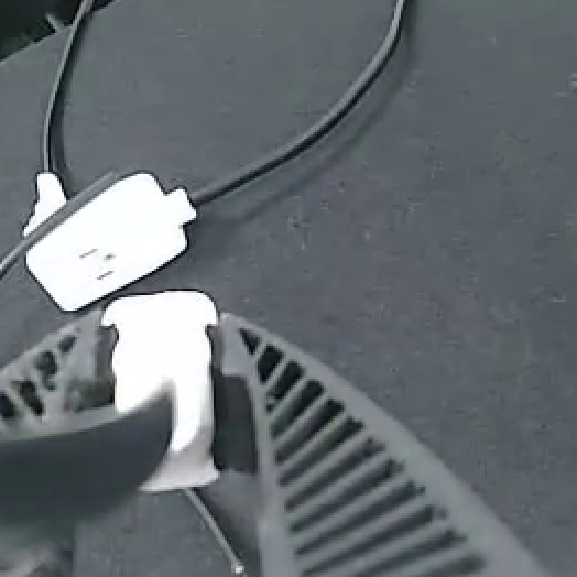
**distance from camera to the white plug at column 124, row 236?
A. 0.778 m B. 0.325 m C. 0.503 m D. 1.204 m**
B. 0.325 m

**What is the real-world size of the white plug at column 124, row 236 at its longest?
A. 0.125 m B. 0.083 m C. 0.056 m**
C. 0.056 m

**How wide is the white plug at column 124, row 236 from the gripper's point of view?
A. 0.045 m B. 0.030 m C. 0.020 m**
B. 0.030 m

